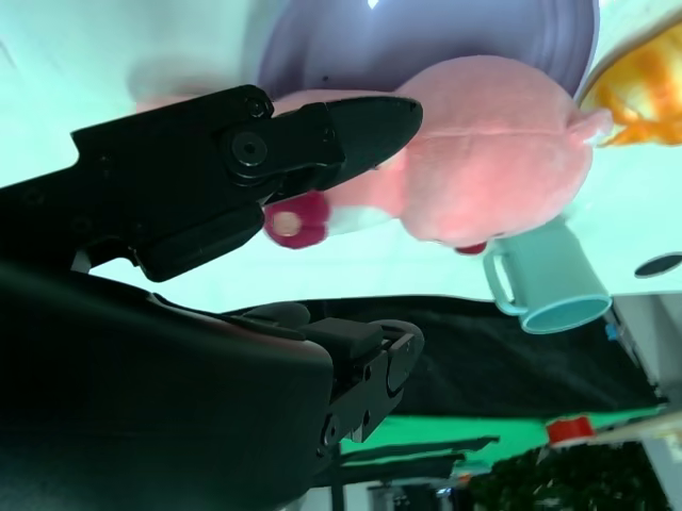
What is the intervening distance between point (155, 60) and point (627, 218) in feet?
1.528

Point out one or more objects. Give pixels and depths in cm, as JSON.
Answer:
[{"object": "doll", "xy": [480, 169], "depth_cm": 19.5}]

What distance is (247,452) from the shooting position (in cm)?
7.0

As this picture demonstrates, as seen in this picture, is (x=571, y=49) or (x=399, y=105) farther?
(x=571, y=49)

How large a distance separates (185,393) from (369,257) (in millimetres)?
392

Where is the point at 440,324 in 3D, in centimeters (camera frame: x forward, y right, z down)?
(81.3, 18.7, 12.7)

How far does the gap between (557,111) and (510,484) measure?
3197 millimetres

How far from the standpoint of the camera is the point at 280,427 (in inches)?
2.96

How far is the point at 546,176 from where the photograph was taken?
204mm

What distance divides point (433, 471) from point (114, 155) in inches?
48.43

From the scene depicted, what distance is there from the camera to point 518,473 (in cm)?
280.5

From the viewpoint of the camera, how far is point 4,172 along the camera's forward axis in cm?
27.5

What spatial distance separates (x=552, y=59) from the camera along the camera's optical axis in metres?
0.256

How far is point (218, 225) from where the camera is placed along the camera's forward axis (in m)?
0.084

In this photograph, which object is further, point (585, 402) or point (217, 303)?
point (585, 402)

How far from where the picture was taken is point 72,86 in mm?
235

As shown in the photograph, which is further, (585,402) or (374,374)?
(585,402)

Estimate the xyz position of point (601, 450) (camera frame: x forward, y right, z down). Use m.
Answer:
(2.713, 1.683, 1.259)
